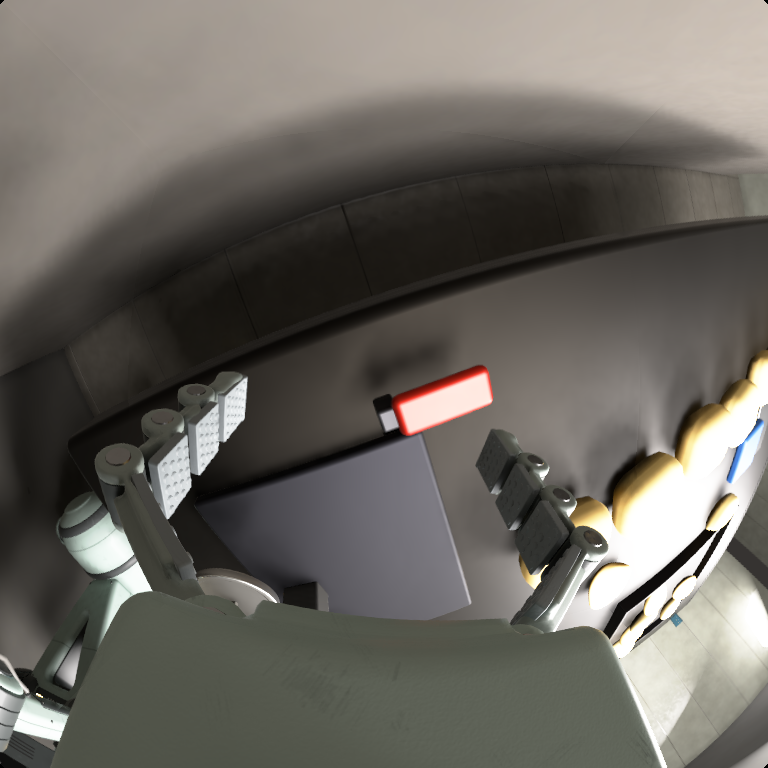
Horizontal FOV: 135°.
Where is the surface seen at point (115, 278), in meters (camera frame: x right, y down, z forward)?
(-0.642, -0.252, 0.564)

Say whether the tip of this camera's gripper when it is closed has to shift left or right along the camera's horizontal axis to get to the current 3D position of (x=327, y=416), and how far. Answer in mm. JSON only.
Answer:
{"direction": "left", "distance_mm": 46}

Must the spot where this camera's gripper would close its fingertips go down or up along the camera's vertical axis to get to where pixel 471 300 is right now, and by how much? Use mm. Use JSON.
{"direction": "up", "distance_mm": 96}

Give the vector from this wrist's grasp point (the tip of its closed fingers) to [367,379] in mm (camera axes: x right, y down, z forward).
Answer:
(-8, -23, 148)

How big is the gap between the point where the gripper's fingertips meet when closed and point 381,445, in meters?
0.159

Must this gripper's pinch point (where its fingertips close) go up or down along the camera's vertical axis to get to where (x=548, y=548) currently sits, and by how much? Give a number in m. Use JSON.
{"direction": "down", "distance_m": 0.036}

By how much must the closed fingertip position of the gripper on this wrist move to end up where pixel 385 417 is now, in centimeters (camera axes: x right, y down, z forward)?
(0.8, 0.7, 10.2)

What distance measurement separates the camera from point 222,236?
73.8 cm

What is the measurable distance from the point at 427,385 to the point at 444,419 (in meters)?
0.031

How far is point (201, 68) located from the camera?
5.49 inches

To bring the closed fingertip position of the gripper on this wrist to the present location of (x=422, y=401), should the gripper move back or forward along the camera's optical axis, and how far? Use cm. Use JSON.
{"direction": "forward", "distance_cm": 9.5}

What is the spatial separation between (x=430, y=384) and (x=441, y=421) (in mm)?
32

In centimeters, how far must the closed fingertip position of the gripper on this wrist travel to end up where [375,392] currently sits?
15.4

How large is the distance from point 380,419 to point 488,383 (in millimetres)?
90

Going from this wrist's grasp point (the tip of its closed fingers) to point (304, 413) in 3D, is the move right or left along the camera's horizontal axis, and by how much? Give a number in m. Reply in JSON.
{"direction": "left", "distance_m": 0.067}

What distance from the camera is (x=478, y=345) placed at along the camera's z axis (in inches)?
11.92

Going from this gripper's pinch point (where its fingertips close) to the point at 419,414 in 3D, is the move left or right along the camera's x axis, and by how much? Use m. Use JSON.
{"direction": "right", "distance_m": 0.034}

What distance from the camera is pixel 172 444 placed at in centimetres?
8.0

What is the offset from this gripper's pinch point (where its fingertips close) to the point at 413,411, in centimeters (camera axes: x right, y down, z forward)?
(3.0, 0.2, 9.7)

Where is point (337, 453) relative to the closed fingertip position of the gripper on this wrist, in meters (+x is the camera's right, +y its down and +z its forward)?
(-0.038, 0.049, 0.160)
